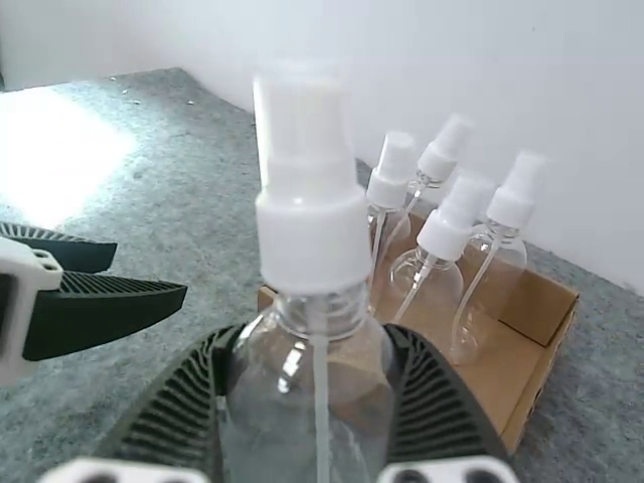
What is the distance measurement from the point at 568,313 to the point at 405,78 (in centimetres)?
28.4

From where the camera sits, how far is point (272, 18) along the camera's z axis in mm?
538

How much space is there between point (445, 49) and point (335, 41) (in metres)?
0.130

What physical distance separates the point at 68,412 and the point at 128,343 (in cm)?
4.9

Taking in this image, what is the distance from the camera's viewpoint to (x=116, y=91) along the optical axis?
55.0 centimetres

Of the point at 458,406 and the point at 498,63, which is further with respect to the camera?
the point at 498,63

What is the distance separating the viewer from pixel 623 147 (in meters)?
0.380

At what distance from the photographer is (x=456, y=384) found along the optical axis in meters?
0.098

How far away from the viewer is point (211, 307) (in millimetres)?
316

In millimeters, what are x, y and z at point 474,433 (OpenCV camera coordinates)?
(27, 35, 84)

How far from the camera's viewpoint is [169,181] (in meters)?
0.427

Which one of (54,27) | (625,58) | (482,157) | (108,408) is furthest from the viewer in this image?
(54,27)

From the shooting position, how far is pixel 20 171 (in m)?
0.405

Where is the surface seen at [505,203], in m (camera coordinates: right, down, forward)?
(0.101, -0.023, 0.264)

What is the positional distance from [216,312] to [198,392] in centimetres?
22.3

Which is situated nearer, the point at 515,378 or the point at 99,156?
the point at 515,378

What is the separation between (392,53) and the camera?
465 mm

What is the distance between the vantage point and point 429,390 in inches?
3.83

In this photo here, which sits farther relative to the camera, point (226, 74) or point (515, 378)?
point (226, 74)

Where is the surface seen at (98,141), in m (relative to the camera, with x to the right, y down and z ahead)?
(-0.234, -0.102, 0.458)

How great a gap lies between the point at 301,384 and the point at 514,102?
0.390 m

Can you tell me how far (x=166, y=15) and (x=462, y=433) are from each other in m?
0.691

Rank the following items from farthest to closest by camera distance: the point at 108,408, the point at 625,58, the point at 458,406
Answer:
the point at 625,58
the point at 108,408
the point at 458,406
